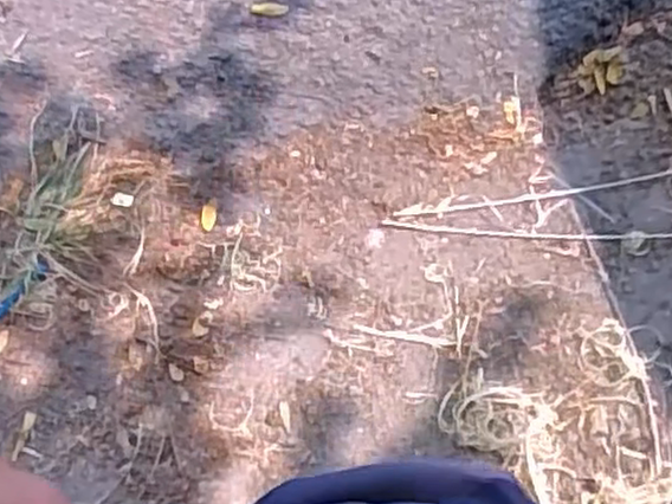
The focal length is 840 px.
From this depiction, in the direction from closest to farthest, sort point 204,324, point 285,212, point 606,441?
point 606,441 → point 204,324 → point 285,212

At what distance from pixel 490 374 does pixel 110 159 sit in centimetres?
57.5

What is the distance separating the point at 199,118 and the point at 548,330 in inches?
21.47

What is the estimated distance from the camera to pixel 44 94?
3.852 feet

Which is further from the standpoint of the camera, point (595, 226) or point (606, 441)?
point (595, 226)

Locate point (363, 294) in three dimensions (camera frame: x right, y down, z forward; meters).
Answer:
(0.034, 0.051, 1.036)

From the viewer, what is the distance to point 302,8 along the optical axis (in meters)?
1.242

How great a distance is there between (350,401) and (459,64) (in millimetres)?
522

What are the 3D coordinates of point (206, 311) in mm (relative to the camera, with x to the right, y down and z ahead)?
(-159, 73, 1017)

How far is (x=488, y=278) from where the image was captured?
1.038 meters

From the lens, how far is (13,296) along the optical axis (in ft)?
3.340

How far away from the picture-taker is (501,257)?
1060mm

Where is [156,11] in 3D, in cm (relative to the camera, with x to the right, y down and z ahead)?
(-27.2, -36.5, 124.5)

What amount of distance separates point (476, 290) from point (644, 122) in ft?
1.251

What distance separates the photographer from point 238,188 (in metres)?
1.131

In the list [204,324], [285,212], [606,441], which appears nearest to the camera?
[606,441]

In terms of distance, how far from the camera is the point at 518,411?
92.1 centimetres

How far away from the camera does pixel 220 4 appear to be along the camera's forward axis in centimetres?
123.5

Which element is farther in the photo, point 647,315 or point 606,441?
point 647,315

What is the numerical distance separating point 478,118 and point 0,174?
2.176 feet

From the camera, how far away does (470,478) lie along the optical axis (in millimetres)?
444

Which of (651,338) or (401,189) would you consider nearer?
(651,338)

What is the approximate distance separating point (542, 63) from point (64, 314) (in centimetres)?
74.1
